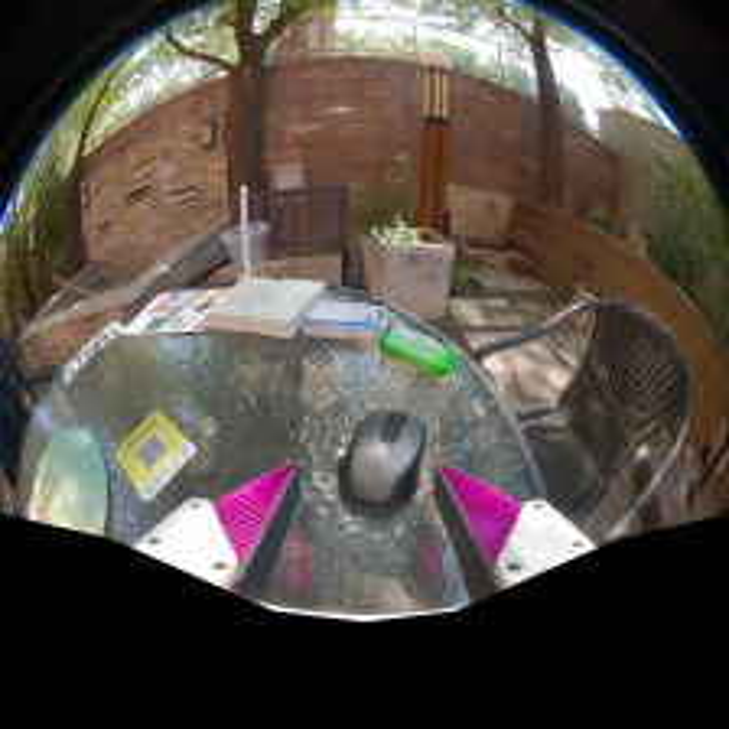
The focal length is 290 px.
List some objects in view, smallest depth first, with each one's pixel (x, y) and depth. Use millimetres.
1. gray computer mouse: [379, 476], 190 mm
2. yellow QR code card: [157, 450], 222 mm
3. green plastic package: [401, 343], 332 mm
4. white book: [330, 320], 366 mm
5. white book: [229, 310], 370 mm
6. white book: [281, 310], 372 mm
7. clear plastic cup: [248, 255], 441 mm
8. brown wooden bench: [304, 222], 1005 mm
9. white planter: [411, 278], 1592 mm

